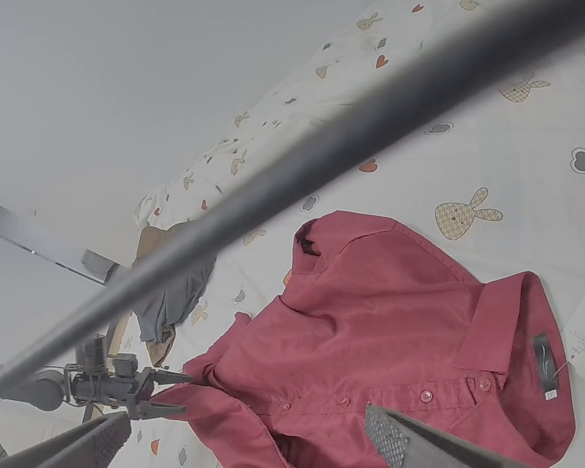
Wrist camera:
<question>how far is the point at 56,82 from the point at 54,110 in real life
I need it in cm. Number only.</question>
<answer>17.1</answer>
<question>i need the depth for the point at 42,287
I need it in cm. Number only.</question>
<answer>244.7</answer>
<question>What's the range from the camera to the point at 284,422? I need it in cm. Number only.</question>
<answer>30.6</answer>
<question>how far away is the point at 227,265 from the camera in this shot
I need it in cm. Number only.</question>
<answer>66.7</answer>
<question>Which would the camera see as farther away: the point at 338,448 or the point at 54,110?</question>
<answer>point at 54,110</answer>
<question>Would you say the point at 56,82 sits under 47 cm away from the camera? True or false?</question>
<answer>False.</answer>
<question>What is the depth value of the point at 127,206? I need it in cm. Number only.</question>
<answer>152.5</answer>
